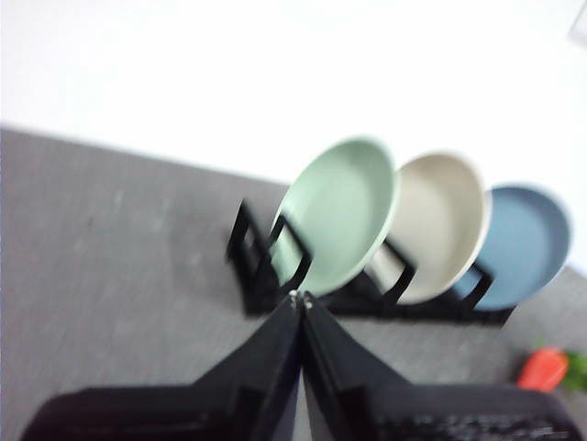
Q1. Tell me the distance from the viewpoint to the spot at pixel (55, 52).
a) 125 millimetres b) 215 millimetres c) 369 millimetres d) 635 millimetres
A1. d) 635 millimetres

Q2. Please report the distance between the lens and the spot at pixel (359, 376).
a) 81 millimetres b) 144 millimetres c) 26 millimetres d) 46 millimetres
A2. a) 81 millimetres

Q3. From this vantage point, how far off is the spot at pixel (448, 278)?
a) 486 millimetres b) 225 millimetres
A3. a) 486 millimetres

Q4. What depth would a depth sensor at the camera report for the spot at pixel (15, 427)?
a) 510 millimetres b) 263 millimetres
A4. b) 263 millimetres

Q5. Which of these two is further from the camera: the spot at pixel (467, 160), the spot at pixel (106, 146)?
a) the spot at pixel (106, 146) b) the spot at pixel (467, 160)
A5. a) the spot at pixel (106, 146)

